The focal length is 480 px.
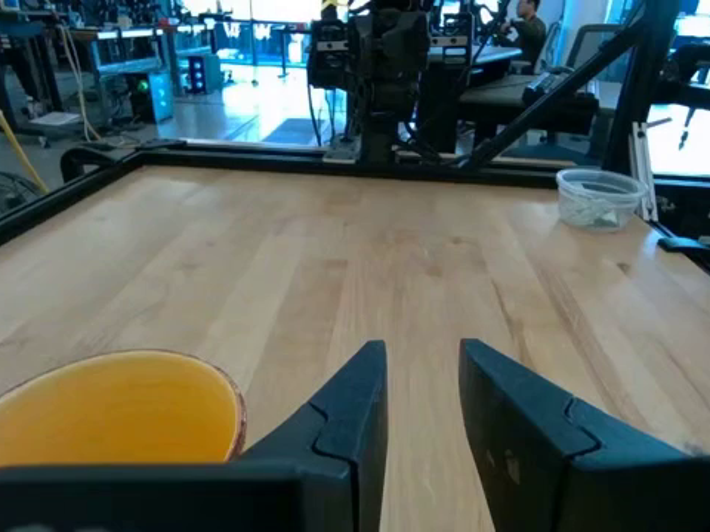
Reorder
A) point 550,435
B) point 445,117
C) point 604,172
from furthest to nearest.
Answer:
point 445,117
point 604,172
point 550,435

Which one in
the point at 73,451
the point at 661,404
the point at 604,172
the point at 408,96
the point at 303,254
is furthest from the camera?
the point at 408,96

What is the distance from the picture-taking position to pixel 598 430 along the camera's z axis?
0.063 metres

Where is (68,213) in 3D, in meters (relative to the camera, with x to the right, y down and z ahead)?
(-0.333, -0.061, 0.569)

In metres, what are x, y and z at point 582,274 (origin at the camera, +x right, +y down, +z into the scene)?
(0.230, 0.008, 0.474)

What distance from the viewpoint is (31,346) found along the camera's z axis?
1.145 feet

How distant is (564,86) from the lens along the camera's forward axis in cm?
65.6

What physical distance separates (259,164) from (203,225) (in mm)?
224

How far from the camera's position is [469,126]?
1.168 meters

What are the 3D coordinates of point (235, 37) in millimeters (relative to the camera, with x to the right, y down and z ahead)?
(-1017, -1961, 4155)

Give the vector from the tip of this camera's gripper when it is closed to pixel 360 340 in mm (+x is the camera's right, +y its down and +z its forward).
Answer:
(-10, 37, 257)

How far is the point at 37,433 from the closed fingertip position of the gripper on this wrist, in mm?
132

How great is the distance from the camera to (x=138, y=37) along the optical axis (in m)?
3.888

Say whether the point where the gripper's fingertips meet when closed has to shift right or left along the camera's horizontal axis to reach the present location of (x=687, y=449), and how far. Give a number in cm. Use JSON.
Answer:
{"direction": "right", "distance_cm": 18.4}

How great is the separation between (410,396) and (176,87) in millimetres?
4515

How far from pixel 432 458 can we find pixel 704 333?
28.1 cm

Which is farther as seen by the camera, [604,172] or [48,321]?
[604,172]

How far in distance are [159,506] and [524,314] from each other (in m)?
0.401

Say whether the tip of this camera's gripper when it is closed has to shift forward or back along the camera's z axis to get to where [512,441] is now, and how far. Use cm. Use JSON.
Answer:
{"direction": "back", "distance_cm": 3.5}

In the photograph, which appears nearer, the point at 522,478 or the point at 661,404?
the point at 522,478

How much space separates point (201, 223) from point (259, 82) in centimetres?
405.4

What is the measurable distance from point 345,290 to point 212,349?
130 millimetres

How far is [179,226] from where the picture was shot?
0.546 m

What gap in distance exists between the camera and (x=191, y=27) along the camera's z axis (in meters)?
4.118

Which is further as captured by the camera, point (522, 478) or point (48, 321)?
point (48, 321)

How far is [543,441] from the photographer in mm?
63

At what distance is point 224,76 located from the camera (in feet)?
14.004
